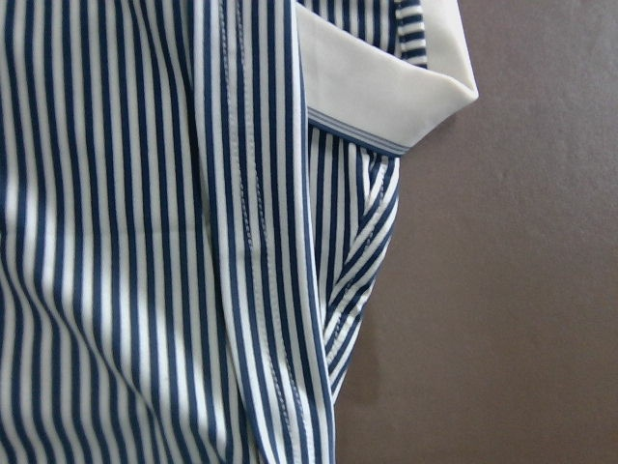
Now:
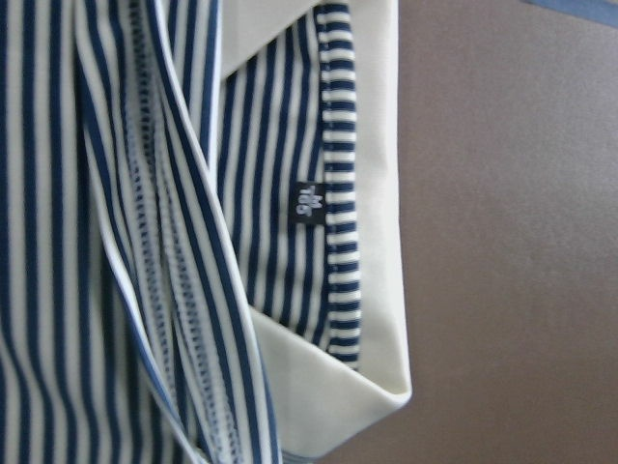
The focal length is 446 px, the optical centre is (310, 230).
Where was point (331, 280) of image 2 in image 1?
[396, 1]
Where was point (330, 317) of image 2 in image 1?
[399, 32]
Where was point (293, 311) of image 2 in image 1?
[367, 32]
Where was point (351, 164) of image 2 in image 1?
out of view
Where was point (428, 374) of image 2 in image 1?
[493, 101]
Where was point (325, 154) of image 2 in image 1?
out of view
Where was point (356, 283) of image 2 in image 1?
[417, 0]
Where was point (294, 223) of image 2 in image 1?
out of view
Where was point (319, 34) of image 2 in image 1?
out of view
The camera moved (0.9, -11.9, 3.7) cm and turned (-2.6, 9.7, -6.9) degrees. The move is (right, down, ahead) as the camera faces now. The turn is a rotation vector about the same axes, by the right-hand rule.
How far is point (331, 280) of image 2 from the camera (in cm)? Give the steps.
Same point in image 1: (396, 1)
Lens distortion: small
Without the rotation = (396, 1) rotated by (2.6, -9.7, 6.9) degrees = (349, -12)
Parallax in y = -12 - 280 = -292 px
Pixels from centre = -12 - 230 = -242 px
Depth = (focal length * move down - pixels from centre * move ahead) / parallax = (446 * (-11.9) - (-242) * 3.7) / (-292) = (-5307.4 - (-895.4)) / (-292) = -4412 / (-292) = 15.1 cm
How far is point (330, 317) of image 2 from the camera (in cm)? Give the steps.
Same point in image 1: (399, 32)
Lens distortion: small
Without the rotation = (399, 32) rotated by (2.6, -9.7, 6.9) degrees = (348, 20)
Parallax in y = 20 - 317 = -297 px
Pixels from centre = 20 - 230 = -210 px
Depth = (focal length * move down - pixels from centre * move ahead) / parallax = (446 * (-11.9) - (-210) * 3.7) / (-297) = (-5307.4 - (-777)) / (-297) = -4530.4 / (-297) = 15.3 cm
